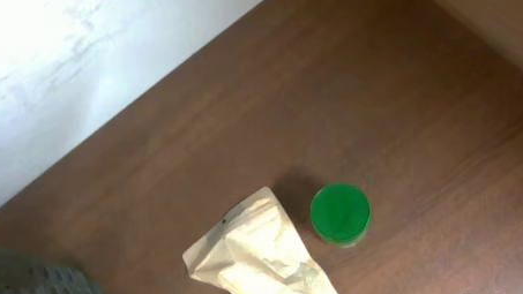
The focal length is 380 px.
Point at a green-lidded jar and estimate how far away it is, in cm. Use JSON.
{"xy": [341, 208], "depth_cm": 41.6}
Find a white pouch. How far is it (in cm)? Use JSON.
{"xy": [248, 258], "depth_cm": 47.0}
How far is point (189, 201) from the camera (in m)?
0.55
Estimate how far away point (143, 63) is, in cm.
57.7
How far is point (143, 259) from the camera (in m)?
0.54
